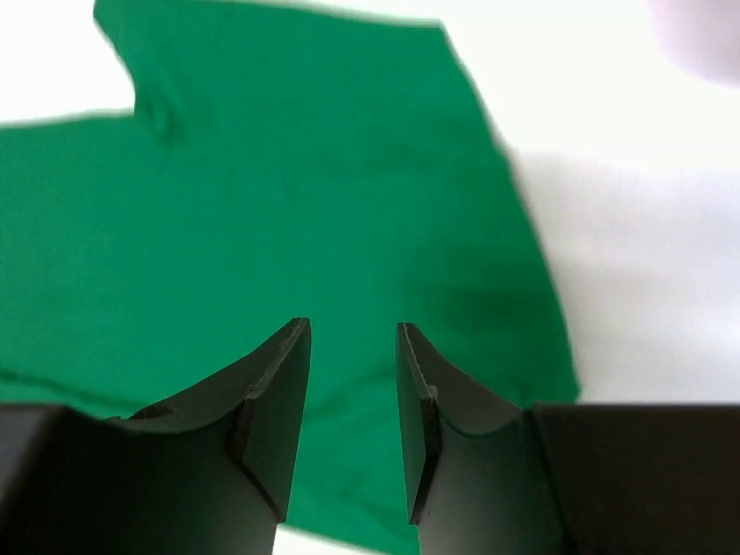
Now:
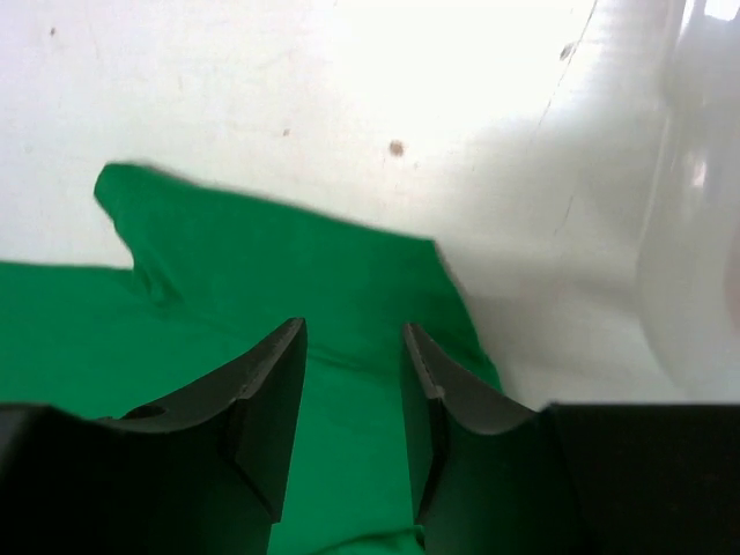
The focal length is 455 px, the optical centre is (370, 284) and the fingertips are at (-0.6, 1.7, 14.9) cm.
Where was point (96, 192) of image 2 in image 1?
[96, 14]
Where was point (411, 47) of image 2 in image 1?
out of view
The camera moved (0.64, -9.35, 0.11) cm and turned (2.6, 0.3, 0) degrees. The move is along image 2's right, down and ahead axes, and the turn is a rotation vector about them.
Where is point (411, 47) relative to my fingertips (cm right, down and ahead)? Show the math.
In image 1: out of view, so can't triangulate
Depth by eye ≈ 18.3 cm
Right of the camera = (x − centre x) × depth ÷ focal length = (411 − 370) × 18.3 ÷ 455 = 1.6 cm
Down from the camera = (y − centre y) × depth ÷ focal length = (47 − 284) × 18.3 ÷ 455 = -9.5 cm
Offset = (right, down, depth) − fingertips = (1.6, -9.5, 18.3) − (-0.6, 1.7, 14.9) = (2.2, -11.2, 3.4) cm
Between the fingers? no
